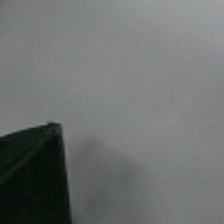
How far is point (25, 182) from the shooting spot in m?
0.078

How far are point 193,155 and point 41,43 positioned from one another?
0.050 metres

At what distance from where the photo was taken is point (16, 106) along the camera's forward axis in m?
0.126

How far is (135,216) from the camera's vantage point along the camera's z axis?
10.6 centimetres

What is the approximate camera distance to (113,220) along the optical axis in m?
0.107

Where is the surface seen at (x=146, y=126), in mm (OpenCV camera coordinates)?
(8, 3, 114)

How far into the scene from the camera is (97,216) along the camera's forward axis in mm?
108

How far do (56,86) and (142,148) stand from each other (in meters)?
0.027

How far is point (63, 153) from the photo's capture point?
89 millimetres

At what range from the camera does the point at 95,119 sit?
119mm

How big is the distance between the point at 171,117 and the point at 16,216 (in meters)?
0.048

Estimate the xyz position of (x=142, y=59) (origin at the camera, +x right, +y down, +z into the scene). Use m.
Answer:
(0.008, -0.013, 0.123)

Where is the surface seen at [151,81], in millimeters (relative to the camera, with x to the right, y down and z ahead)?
(10, -7, 119)

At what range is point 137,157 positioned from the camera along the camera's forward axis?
11.1cm

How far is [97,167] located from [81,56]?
3.0 cm

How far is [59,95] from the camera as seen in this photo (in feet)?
0.406

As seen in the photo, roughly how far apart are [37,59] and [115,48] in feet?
0.063
